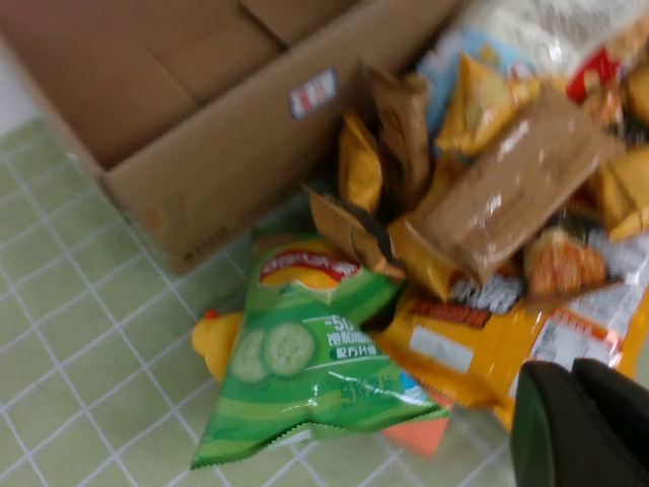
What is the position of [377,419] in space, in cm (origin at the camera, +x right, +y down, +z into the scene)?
(2.9, 8.7, 31.8)

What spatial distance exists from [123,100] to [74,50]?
5.6 centimetres

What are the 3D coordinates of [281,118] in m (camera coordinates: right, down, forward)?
(-0.026, -0.087, 0.400)

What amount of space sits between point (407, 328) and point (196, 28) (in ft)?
1.209

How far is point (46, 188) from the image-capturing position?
523 mm

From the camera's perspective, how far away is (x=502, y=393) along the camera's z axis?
1.188 ft

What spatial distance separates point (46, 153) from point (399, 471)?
39.5cm

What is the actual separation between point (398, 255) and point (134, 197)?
165 millimetres

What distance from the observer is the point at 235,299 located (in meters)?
0.464

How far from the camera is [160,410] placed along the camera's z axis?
1.415ft

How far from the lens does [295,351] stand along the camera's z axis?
12.96 inches

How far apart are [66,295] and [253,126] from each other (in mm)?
211

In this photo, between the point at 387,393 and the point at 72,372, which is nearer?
the point at 387,393

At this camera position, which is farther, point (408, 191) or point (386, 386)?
point (408, 191)

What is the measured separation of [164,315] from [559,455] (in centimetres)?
41.3

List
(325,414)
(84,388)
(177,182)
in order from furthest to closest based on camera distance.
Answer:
(84,388) → (177,182) → (325,414)

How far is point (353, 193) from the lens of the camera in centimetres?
41.2

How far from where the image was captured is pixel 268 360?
33.2 centimetres

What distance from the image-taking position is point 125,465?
0.417 meters

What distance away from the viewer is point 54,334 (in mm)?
463

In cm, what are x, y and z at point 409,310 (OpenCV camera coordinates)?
(5.6, 3.8, 39.0)

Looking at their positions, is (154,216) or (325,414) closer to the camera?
(325,414)

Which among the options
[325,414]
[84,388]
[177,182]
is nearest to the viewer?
[325,414]
